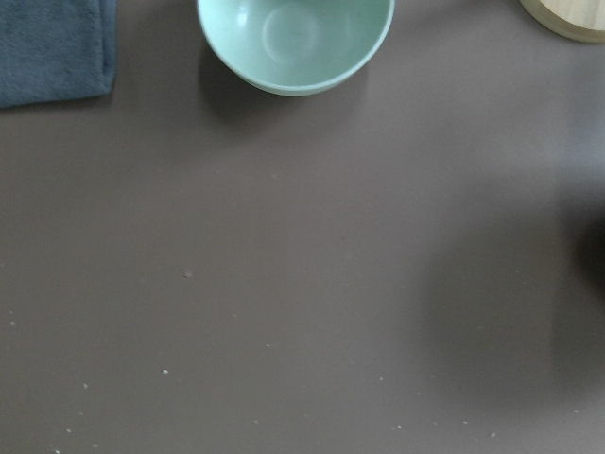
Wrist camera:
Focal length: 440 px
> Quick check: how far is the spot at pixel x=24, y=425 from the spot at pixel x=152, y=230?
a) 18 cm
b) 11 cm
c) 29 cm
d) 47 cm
a) 18 cm
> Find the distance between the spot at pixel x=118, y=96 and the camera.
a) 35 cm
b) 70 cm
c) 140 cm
a) 35 cm
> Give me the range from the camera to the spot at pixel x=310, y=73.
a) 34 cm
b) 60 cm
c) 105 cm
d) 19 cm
a) 34 cm
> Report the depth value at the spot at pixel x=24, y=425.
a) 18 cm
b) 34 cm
b) 34 cm
